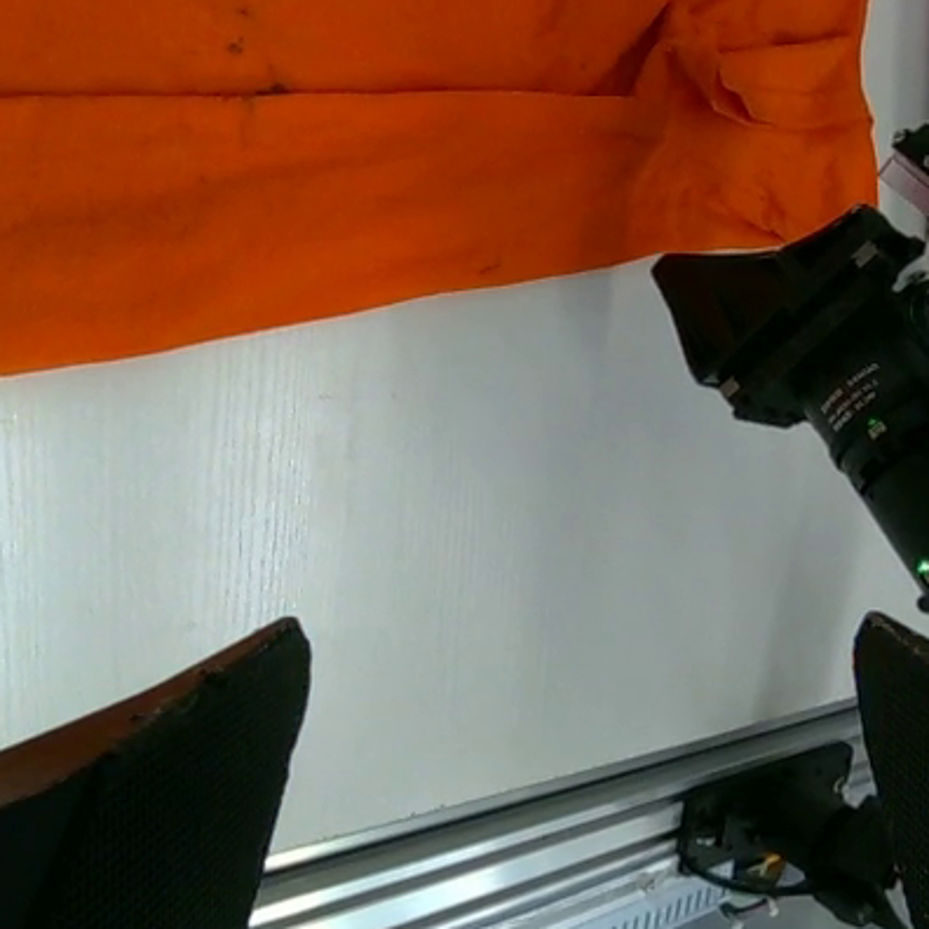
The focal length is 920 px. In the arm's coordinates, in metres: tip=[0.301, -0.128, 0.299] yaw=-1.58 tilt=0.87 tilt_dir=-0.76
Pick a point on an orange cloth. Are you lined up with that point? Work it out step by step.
Orange cloth: pixel (102, 156)
Spot straight below the gripper: (127, 398)
Error right in the image ~ 0.001 m
Error up in the image ~ 0.090 m
Image right, in the arm's axes = (cos(yaw), sin(yaw)) = (cos(-1.58), sin(-1.58)) = (-0.009, -1.000)
Image up, in the arm's axes = (-sin(yaw), cos(yaw)) = (1.000, -0.009)
Move = error right * image right + error up * image up = 0.001 * (-0.009, -1.000) + 0.090 * (1.000, -0.009) = (0.090, -0.002) m
Target = tip + move = (0.301, -0.128) + (0.090, -0.002) = (0.391, -0.130) m
Distance to move = sqrt(0.090**2 + (-0.002)**2) = 0.090 m
Lined up (within 0.02 m)? 0.090 >= 0.02, so no
